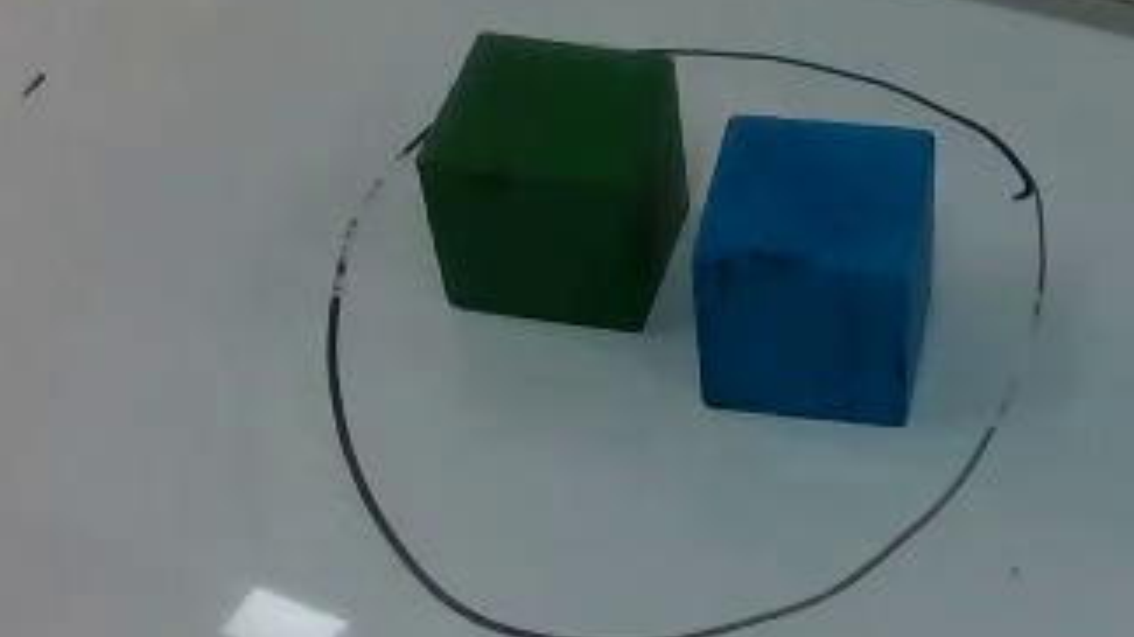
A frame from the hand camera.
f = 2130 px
<question>Moving the solid blue cube @ (813, 250) horizontally to reach the green cube @ (558, 138): right or left?</question>
<answer>left</answer>
<question>Relative to where the solid blue cube @ (813, 250) is in the frame, is the green cube @ (558, 138) up or down?</question>
<answer>up</answer>
<question>Looking at the gripper camera image, is the solid blue cube @ (813, 250) wider than 10 cm? (Y/N)</question>
<answer>N</answer>
